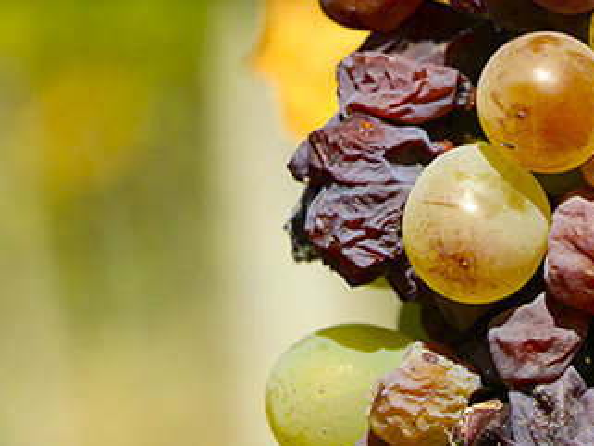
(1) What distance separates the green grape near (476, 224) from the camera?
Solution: 164 mm
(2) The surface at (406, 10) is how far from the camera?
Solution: 184 mm
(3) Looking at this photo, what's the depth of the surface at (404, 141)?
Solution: 174 mm
